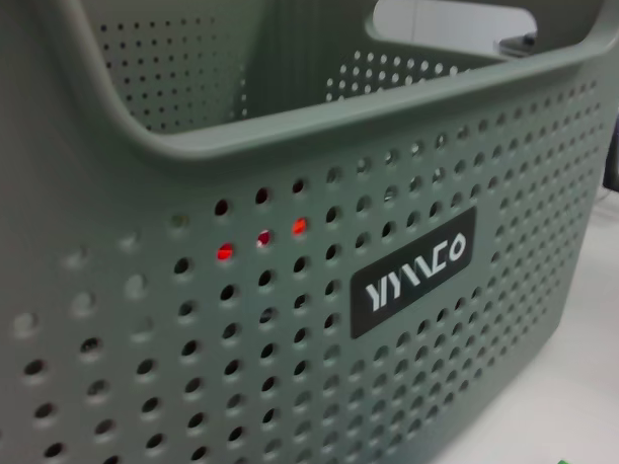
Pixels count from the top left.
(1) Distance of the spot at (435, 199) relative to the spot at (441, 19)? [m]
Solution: About 0.465m apart.
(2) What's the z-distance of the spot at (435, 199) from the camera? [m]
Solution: Close to 0.177m.
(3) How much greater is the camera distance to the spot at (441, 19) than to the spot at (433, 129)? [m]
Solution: Something like 0.427m.
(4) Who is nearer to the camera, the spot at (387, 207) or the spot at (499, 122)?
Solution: The spot at (387, 207) is the nearer one.
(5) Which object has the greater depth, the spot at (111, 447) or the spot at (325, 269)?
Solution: The spot at (325, 269), it's more distant.
